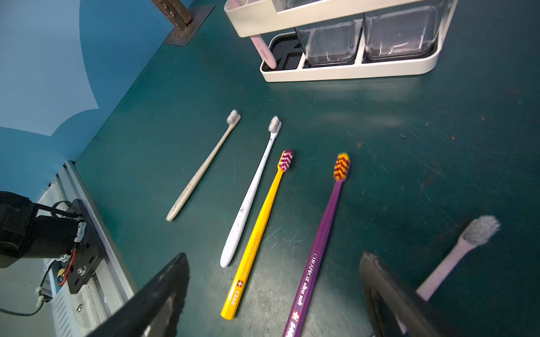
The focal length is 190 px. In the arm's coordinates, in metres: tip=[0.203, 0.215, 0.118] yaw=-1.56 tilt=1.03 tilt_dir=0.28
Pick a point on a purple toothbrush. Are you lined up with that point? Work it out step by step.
Purple toothbrush: pixel (324, 233)
Spot straight below the gripper: (315, 268)
Gap right in the picture ≈ 0.010 m
Gap up in the picture ≈ 0.028 m
Picture right, in the arm's axes = (cos(yaw), sin(yaw)) = (cos(-1.56), sin(-1.56)) = (0.011, -1.000)
Picture up, in the arm's axes = (-sin(yaw), cos(yaw)) = (1.000, 0.011)
Move = gap right * picture right + gap up * picture up = 0.010 * (0.011, -1.000) + 0.028 * (1.000, 0.011) = (0.028, -0.010) m
Target = tip + move = (0.203, 0.215) + (0.028, -0.010) = (0.231, 0.205) m
Length of the move = sqrt(0.028^2 + (-0.010)^2) = 0.030 m
Lined up (within 0.02 m)? 0.030 >= 0.02, so no
